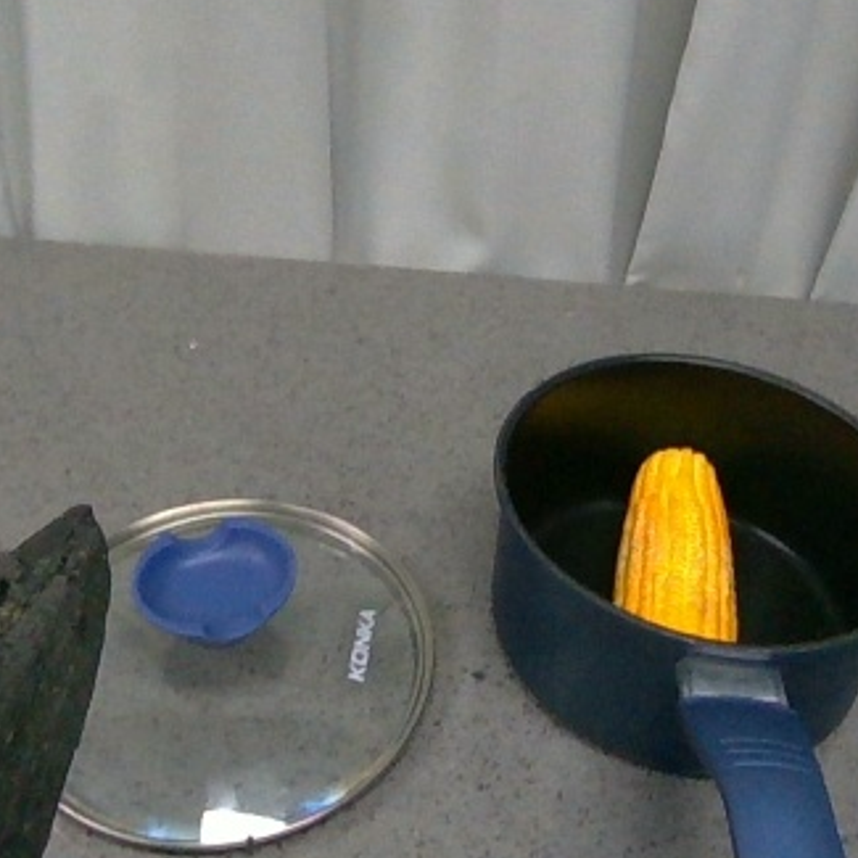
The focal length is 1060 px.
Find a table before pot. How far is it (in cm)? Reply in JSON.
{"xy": [135, 384], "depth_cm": 58.7}
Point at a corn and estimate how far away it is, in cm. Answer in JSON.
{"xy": [674, 582], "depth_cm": 39.9}
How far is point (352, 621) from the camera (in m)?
0.448
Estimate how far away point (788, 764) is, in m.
0.310
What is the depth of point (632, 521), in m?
0.444
